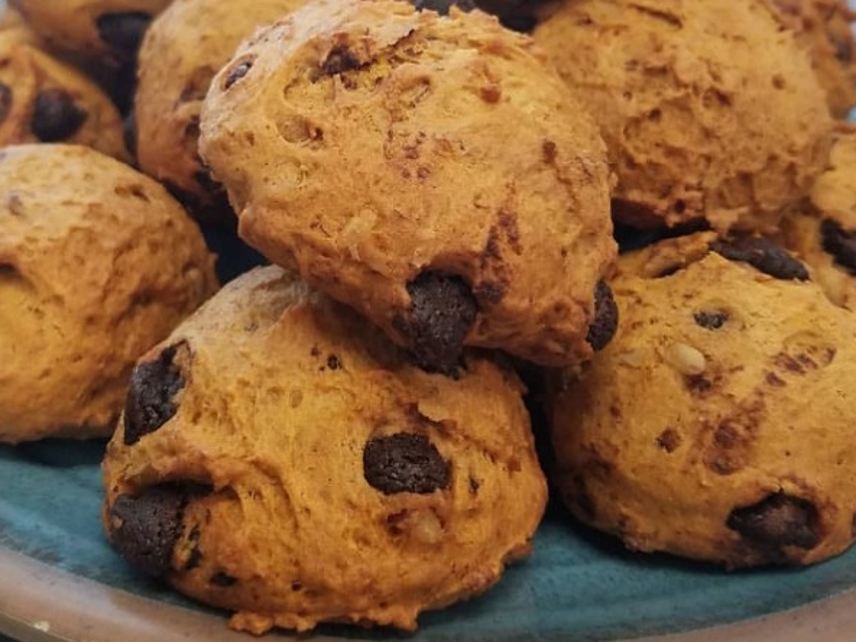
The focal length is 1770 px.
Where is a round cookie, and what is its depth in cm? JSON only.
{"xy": [317, 467], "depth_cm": 22.9}
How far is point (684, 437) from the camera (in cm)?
24.4
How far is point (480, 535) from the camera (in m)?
0.232
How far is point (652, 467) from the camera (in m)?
0.245
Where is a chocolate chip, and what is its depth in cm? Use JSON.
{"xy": [438, 318], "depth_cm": 22.1}
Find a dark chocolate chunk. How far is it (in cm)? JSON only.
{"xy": [153, 392], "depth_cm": 23.9}
